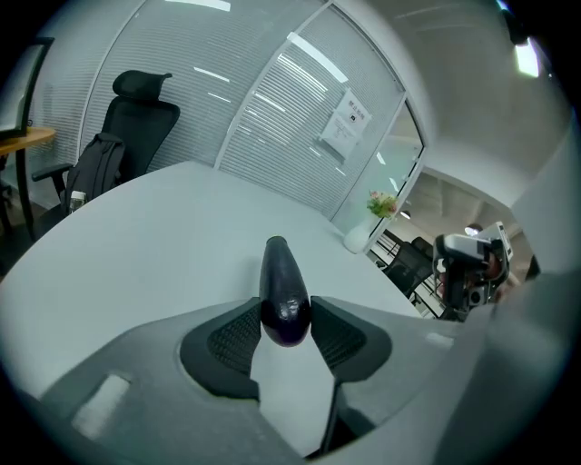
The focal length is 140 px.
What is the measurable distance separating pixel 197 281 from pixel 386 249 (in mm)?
2707

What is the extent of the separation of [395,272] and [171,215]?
203.7cm

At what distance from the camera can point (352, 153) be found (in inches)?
40.79

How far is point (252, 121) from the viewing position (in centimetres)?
69.3

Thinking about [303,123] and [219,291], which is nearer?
[219,291]

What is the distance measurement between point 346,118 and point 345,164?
0.381 metres

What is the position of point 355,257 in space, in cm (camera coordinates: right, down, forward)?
(30.5, 12.2, 59.2)

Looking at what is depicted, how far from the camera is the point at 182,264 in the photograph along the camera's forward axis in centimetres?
17.8

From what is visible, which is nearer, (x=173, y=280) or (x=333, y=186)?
(x=173, y=280)

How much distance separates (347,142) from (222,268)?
122.5cm

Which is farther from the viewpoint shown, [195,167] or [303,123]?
[303,123]

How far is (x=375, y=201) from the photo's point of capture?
533 mm

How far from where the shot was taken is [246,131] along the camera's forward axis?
0.715 meters

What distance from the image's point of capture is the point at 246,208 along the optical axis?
1.571 feet

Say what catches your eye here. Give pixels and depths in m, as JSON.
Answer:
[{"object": "eggplant", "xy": [283, 283], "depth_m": 0.119}]

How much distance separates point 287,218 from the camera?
1.979 feet

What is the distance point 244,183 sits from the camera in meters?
0.771

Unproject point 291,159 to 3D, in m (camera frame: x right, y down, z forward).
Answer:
(0.017, -0.511, 0.908)
